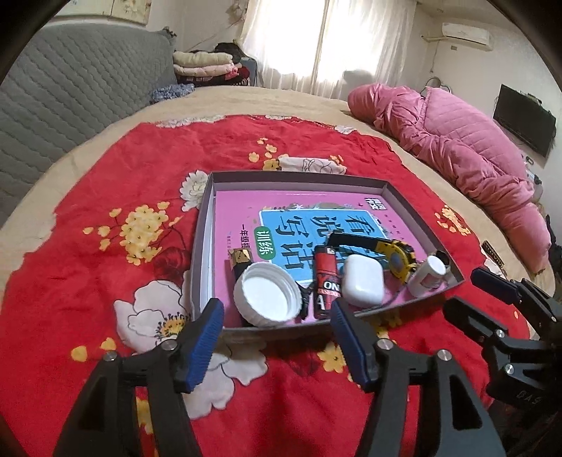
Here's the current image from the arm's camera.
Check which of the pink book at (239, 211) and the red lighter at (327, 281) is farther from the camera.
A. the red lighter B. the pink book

B.

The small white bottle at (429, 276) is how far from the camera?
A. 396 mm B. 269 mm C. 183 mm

C.

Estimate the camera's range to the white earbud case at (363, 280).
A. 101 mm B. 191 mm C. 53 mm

B.

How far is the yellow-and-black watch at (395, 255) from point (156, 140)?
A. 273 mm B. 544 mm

B.

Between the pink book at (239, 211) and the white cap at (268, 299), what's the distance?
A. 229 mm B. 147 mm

B.

